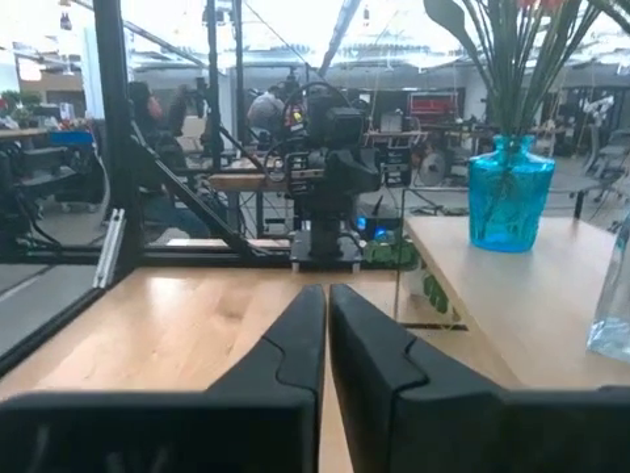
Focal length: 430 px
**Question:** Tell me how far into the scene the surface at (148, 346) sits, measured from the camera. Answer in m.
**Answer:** around 0.498 m

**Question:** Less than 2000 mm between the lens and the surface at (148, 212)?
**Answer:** yep

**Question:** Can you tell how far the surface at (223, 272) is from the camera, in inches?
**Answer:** around 29.0 in

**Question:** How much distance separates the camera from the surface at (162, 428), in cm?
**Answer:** around 3.3 cm

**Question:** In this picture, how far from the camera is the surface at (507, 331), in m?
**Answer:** around 0.238 m

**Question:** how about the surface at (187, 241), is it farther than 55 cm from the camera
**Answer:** yep

